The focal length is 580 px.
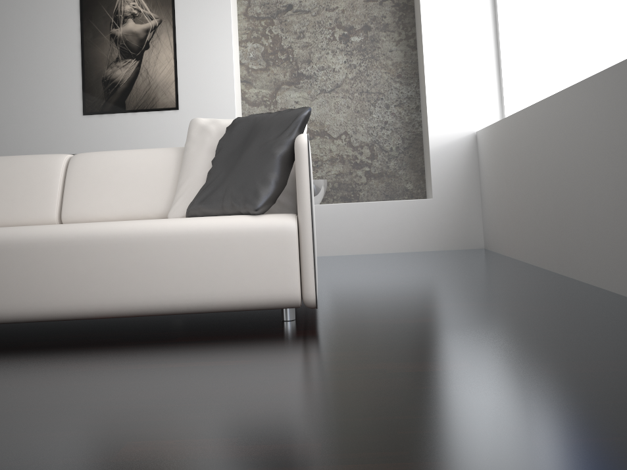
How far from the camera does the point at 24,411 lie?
1.31m

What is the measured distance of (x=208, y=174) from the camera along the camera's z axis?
2.40 metres

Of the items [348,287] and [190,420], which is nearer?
[190,420]

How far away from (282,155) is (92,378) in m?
0.97

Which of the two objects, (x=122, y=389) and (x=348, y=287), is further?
(x=348, y=287)

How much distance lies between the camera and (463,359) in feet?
4.96

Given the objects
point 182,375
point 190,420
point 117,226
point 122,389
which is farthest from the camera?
point 117,226

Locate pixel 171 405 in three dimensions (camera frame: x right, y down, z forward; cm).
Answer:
(-30, 36, 129)

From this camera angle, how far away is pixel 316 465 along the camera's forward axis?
3.20ft

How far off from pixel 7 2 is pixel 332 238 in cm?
314

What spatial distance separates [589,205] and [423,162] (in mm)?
2193

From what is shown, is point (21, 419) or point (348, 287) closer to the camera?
point (21, 419)

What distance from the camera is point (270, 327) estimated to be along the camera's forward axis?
2.01 m

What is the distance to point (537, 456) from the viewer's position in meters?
0.96

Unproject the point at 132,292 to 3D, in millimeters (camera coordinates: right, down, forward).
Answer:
(-612, 191, 1998)

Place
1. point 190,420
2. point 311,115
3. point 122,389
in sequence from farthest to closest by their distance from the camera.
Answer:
1. point 311,115
2. point 122,389
3. point 190,420

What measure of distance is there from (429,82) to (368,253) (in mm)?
1365

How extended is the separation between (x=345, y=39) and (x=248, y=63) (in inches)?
32.1

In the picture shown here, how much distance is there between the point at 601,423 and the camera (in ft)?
3.54

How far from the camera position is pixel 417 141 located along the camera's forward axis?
4573 mm

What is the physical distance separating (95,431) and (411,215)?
3.41 m

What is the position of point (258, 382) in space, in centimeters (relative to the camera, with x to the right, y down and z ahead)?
(-13, 34, 142)

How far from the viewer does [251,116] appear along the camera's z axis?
7.84 ft
